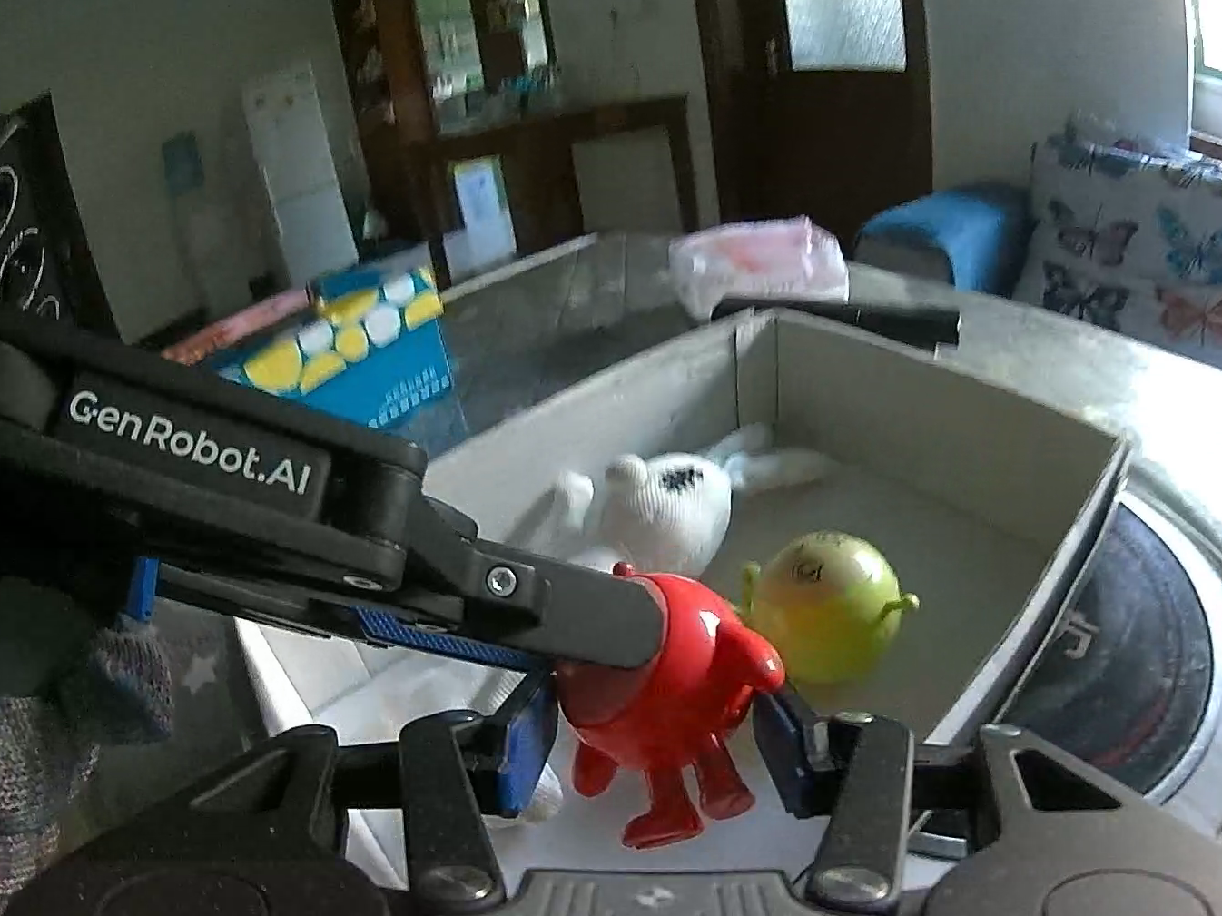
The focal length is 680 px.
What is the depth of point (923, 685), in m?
0.217
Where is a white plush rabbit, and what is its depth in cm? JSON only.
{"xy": [665, 504], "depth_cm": 23.9}
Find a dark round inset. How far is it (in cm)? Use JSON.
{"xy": [1128, 676], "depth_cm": 20.8}
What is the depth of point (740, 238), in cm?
46.8
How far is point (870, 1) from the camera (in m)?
1.743
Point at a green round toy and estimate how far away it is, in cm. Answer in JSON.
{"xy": [823, 608], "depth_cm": 19.7}
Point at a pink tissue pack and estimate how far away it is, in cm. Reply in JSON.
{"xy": [751, 263], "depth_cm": 45.8}
